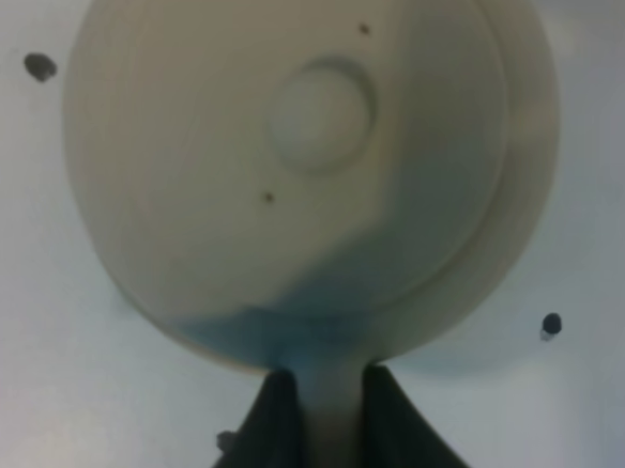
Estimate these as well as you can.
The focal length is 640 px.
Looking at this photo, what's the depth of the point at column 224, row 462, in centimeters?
9
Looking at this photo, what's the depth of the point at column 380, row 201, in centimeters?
17
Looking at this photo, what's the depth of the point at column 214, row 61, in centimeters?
16
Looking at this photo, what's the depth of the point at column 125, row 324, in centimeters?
17
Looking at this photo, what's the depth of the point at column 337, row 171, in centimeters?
17
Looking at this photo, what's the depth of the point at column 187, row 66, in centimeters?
16
